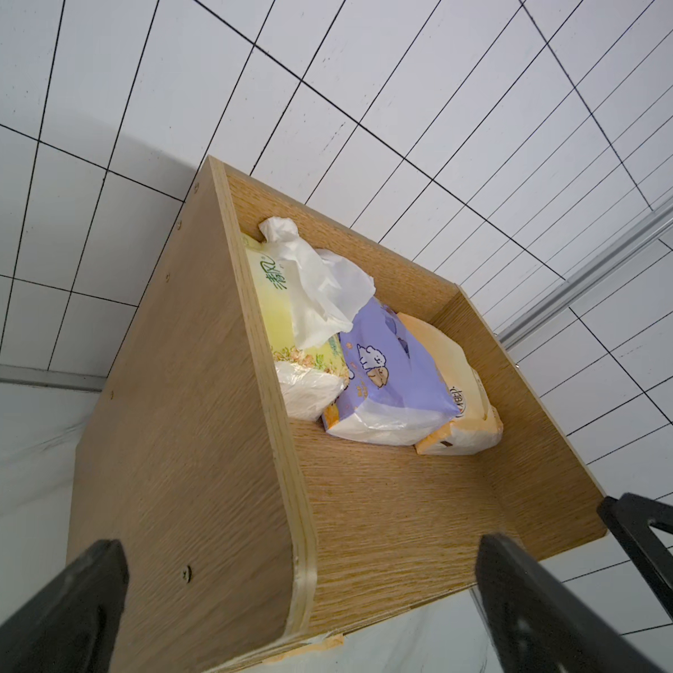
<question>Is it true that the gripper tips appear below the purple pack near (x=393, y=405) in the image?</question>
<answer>yes</answer>
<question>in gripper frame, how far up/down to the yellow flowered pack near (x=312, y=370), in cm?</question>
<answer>down 3.5</answer>
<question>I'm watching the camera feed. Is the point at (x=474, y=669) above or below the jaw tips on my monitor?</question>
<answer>below</answer>
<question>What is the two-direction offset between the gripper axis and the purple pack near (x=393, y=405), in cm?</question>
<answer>right 7.6; down 7.2</answer>
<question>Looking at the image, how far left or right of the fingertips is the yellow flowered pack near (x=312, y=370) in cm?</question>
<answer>right 1.6</answer>
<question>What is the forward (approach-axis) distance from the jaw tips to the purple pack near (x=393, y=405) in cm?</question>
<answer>15.5</answer>
